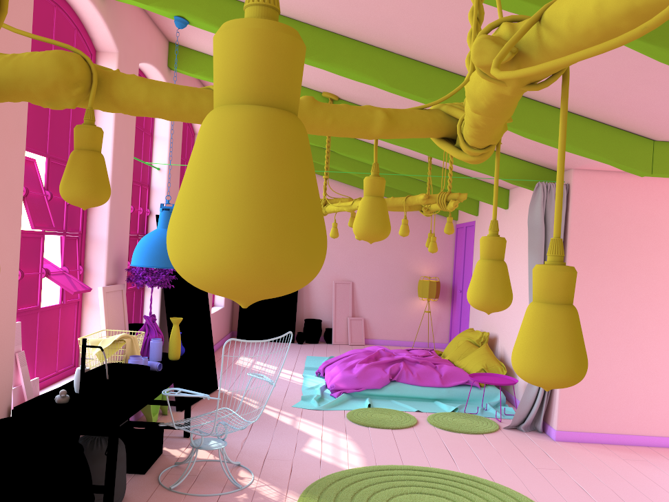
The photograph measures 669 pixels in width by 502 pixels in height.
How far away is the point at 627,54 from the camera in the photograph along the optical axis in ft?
11.8

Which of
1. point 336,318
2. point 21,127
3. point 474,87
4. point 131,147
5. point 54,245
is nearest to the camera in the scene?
point 474,87

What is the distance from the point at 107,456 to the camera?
12.5 feet

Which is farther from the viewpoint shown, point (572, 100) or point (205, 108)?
point (572, 100)

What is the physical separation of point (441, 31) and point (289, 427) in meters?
4.27

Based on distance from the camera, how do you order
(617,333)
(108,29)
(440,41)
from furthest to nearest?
(617,333), (108,29), (440,41)

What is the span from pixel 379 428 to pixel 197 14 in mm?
4477

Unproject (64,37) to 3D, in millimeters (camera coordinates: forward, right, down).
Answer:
(4778, -2106, -1664)

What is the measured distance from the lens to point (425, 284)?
39.6ft

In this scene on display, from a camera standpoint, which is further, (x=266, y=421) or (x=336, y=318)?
(x=336, y=318)

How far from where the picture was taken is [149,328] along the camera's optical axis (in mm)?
5674

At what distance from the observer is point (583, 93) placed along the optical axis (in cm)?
440

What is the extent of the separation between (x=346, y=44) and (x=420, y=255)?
810 cm

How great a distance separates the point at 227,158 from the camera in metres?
0.35

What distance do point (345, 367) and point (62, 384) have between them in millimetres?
4320

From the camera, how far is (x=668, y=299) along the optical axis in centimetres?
655

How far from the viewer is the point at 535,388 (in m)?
6.72

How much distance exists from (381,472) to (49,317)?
2984mm

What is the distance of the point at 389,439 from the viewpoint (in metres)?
6.24

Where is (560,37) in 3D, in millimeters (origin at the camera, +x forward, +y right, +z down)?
(739, 273, -258)

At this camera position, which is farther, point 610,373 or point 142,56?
point 610,373

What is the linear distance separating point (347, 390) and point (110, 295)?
142 inches

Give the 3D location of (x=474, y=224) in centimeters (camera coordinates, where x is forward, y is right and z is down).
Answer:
(1092, 251, -48)
